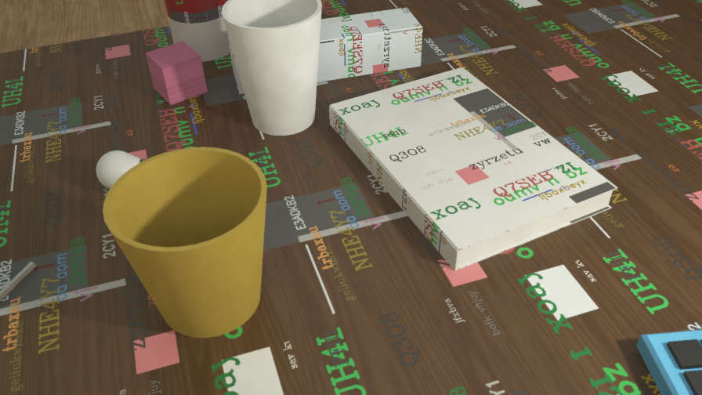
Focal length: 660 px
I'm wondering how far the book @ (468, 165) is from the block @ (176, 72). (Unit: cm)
26.8

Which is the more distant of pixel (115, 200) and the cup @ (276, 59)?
cup @ (276, 59)

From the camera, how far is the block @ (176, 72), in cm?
56.8

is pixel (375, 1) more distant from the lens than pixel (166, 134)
Yes

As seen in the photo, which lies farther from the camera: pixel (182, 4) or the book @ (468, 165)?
pixel (182, 4)

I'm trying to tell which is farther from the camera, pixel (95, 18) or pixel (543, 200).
pixel (95, 18)

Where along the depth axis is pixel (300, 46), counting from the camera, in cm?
48.8

